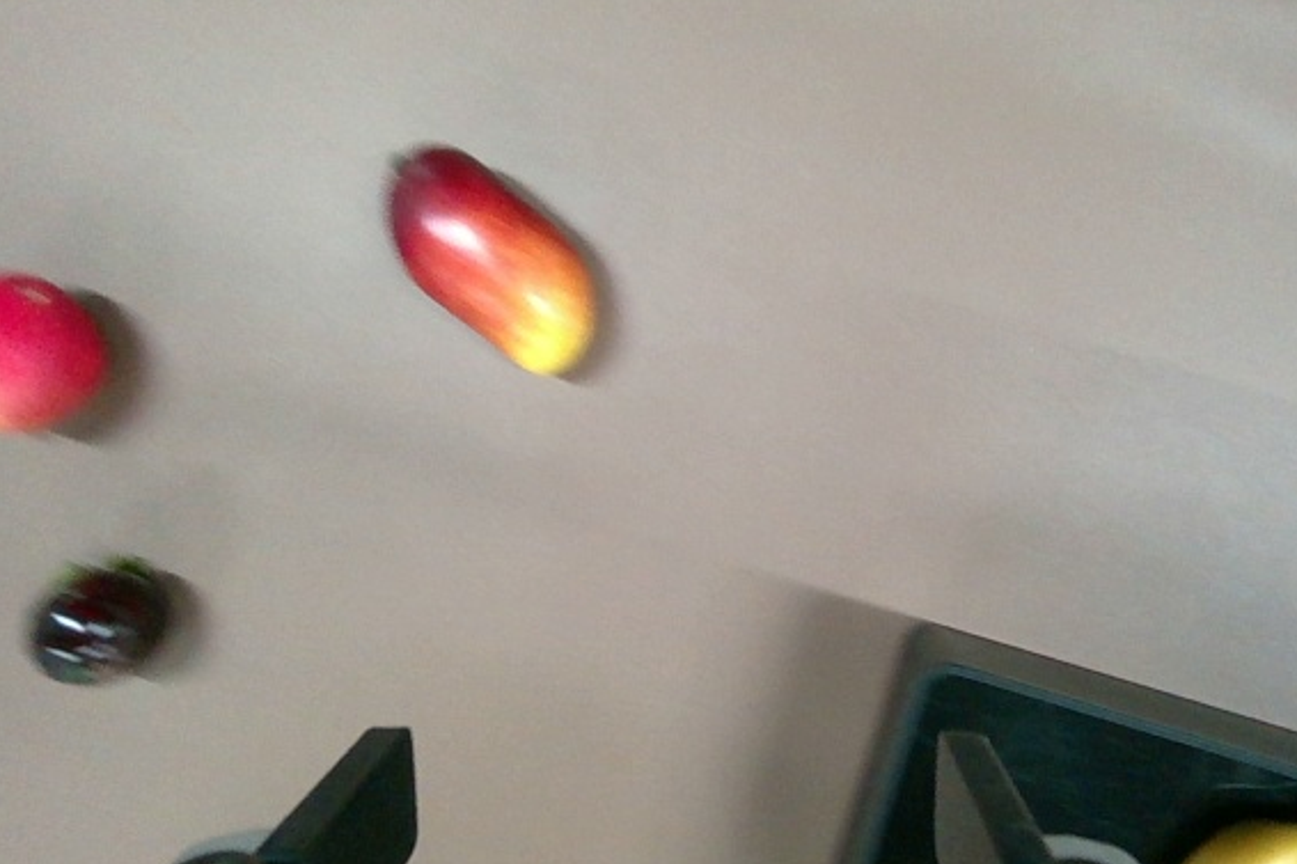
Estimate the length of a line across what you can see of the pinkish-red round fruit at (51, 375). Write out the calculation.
Physical size ≈ 7.2 cm
Edges: (51, 283), (51, 427)
Size in pixels = 427 - 283 = 144 px
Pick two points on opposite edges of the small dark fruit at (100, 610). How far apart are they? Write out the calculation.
Physical size ≈ 5.7 cm
Edges: (100, 567), (100, 681)
Size in pixels = 681 - 567 = 114 px
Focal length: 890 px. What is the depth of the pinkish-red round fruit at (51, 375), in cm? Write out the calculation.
Depth = focal length · physical size / size in pixels = 890 · 7.2 / 144 = 44.5 cm
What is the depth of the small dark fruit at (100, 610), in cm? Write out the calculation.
Depth = focal length · physical size / size in pixels = 890 · 5.7 / 114 = 44.5 cm
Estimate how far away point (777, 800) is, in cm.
45.7
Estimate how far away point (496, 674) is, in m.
0.467
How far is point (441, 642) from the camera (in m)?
0.468
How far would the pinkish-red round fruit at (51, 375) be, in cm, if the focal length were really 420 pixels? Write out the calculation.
Depth = focal length · physical size / size in pixels = 420 · 7.2 / 144 = 21.0 cm
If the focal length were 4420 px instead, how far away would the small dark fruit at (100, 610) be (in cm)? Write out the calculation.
Depth = focal length · physical size / size in pixels = 4420 · 5.7 / 114 = 221.0 cm
